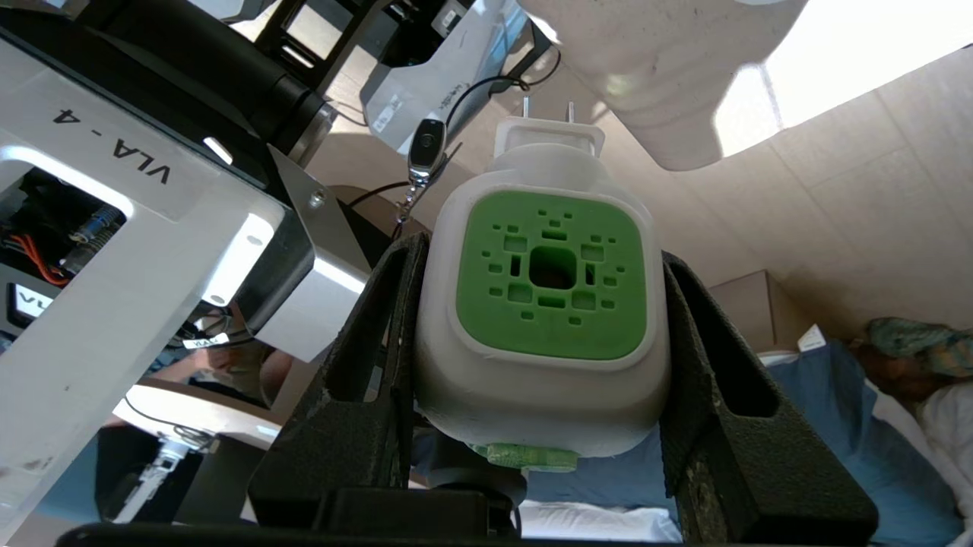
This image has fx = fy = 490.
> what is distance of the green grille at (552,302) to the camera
4 inches
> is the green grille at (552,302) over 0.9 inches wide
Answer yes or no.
Yes
